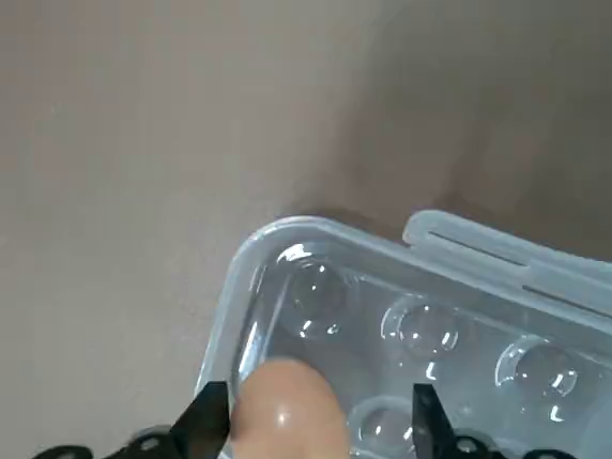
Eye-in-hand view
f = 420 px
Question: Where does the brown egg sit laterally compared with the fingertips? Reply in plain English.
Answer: 0.3 in to the left, roughly.

